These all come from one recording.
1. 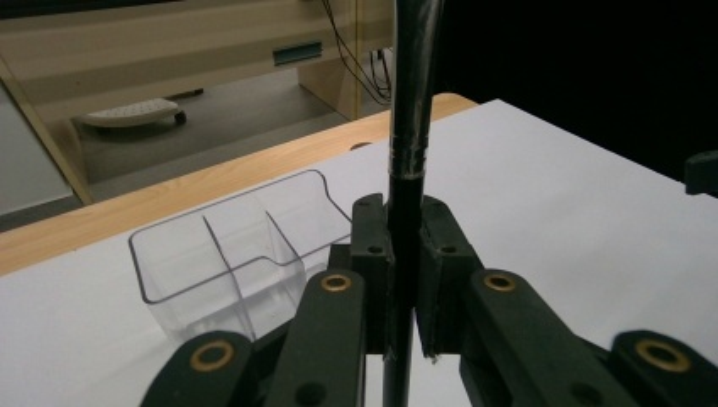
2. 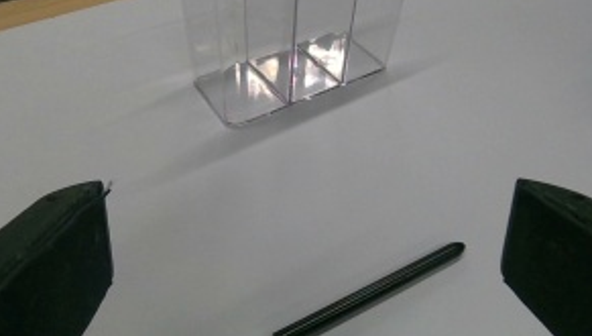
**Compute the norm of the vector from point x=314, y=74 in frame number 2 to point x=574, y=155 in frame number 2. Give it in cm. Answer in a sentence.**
The 3D distance between point x=314, y=74 in frame number 2 and point x=574, y=155 in frame number 2 comes to 16 cm.

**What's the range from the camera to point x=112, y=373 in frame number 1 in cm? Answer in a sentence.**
Point x=112, y=373 in frame number 1 has a depth from the camera of 25 cm.

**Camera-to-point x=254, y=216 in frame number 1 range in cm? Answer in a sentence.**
Point x=254, y=216 in frame number 1 has a depth from the camera of 26 cm.

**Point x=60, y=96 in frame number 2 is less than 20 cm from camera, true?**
No

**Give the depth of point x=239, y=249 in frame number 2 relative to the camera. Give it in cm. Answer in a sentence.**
From the lens, point x=239, y=249 in frame number 2 is about 21 cm away.

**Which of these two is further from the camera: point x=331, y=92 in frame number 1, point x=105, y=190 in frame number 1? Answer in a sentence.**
Comparing how far point x=331, y=92 in frame number 1 and point x=105, y=190 in frame number 1 are from the camera, the farther is point x=331, y=92 in frame number 1.

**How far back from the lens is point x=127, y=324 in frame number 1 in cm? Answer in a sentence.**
Point x=127, y=324 in frame number 1 lies at roughly 28 cm from the camera.

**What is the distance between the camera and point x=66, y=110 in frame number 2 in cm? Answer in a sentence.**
From the lens, point x=66, y=110 in frame number 2 is about 27 cm away.

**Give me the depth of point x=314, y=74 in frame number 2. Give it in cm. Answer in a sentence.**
The estimated depth of point x=314, y=74 in frame number 2 from the camera is 28 cm.

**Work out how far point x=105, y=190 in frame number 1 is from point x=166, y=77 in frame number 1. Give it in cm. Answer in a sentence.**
The distance from point x=105, y=190 in frame number 1 to point x=166, y=77 in frame number 1 is 51 cm.

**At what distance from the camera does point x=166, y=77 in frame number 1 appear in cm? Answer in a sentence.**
The picture puts point x=166, y=77 in frame number 1 at a depth of 126 cm.

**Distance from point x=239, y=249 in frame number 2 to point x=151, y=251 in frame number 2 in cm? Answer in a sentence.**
The vector from point x=151, y=251 in frame number 2 to point x=239, y=249 in frame number 2 has a length of 4 cm.

